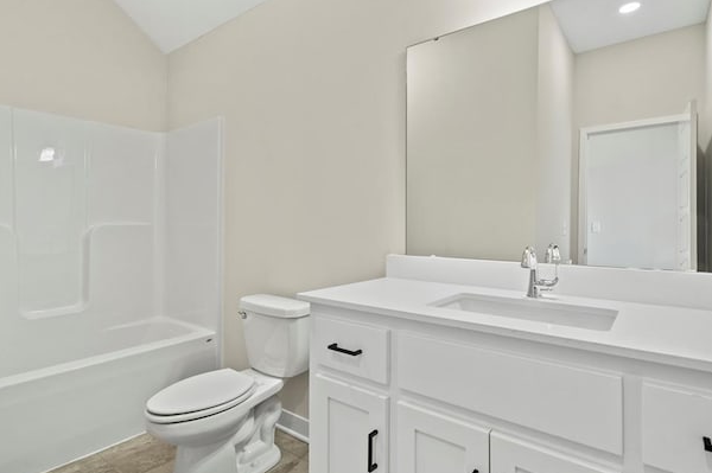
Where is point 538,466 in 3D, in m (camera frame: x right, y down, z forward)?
(0.38, 0.48, 0.86)

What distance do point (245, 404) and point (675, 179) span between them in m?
1.69

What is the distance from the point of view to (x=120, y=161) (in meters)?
2.68

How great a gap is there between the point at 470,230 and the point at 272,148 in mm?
1200

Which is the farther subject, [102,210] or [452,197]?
[102,210]

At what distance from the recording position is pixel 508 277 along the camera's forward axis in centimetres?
141

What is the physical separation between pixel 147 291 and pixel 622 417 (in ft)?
9.22

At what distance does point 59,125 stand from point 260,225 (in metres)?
1.37

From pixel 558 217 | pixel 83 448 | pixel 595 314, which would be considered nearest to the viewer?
pixel 595 314

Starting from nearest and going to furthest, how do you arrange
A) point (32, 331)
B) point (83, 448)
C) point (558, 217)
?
point (558, 217), point (83, 448), point (32, 331)

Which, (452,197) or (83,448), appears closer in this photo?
(452,197)

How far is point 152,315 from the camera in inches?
111

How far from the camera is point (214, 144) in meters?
2.51

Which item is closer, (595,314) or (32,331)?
(595,314)

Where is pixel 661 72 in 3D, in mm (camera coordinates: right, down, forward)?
(883, -474, 1185)

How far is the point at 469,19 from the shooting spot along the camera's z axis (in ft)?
5.03

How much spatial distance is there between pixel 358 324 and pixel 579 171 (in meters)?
0.87

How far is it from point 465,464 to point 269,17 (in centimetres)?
227

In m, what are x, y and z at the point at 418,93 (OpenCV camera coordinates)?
(0.25, -0.59, 1.66)

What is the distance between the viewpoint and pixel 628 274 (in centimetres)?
122

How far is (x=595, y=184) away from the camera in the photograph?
1303mm

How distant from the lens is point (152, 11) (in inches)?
103

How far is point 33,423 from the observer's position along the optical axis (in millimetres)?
1752
